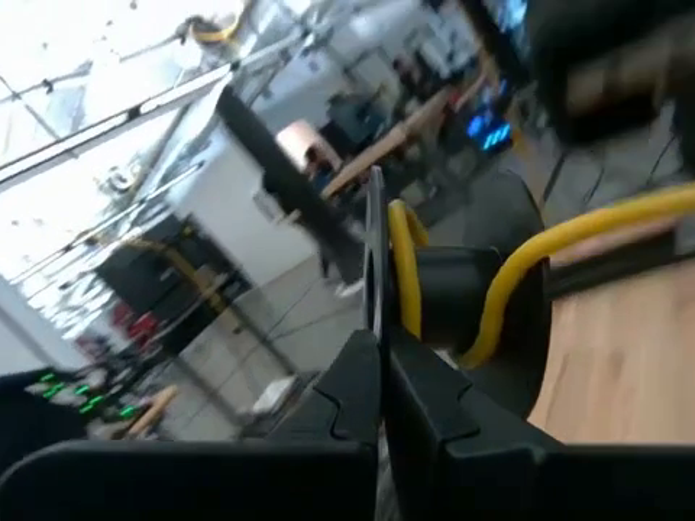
> Which is nearer in depth, the surface at x=342, y=246 or the surface at x=618, y=336?
surface at x=618, y=336
> Depth estimate for the surface at x=319, y=232, please. Answer in feet.
6.7
> Is the surface at x=527, y=110 or the surface at x=267, y=404 the nearer one?
surface at x=527, y=110
> Which object has the greater depth, the surface at x=453, y=113 or the surface at x=391, y=337?
surface at x=453, y=113
